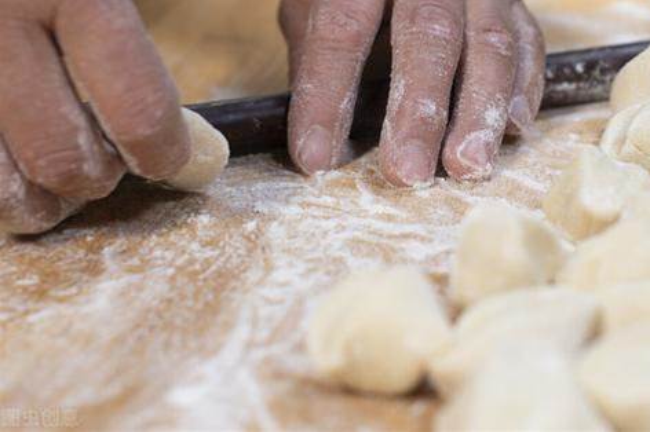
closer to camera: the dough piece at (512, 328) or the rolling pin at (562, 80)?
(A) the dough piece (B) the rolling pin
A
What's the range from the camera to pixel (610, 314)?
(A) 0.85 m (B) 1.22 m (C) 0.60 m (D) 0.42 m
D
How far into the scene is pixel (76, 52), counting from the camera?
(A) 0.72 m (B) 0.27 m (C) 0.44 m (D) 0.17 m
C
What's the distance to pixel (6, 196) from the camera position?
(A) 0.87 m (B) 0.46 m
B
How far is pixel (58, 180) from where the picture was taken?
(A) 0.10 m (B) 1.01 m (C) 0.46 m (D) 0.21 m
C
